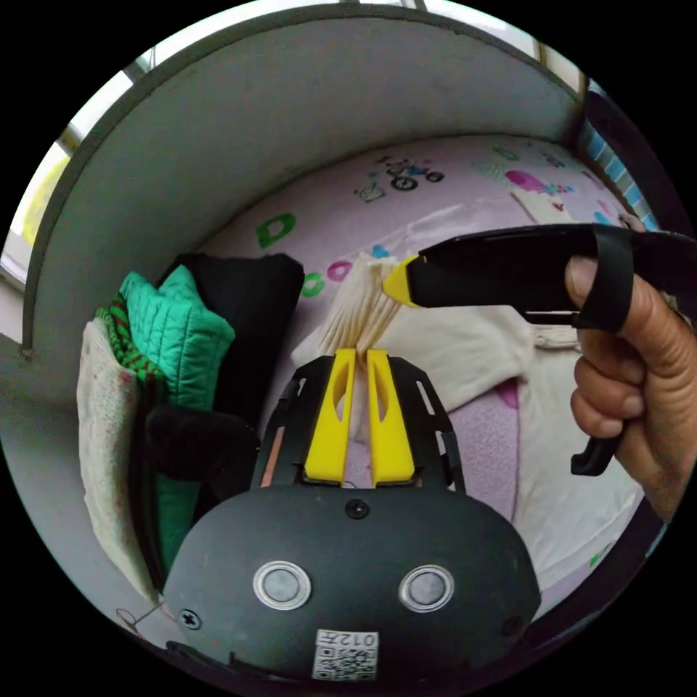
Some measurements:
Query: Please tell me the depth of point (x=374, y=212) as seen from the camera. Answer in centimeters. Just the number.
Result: 27.1
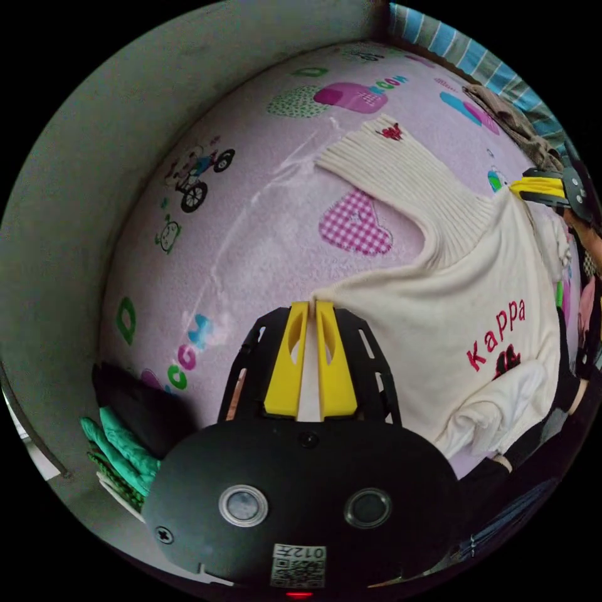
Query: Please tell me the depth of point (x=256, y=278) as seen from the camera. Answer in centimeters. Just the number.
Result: 17.7
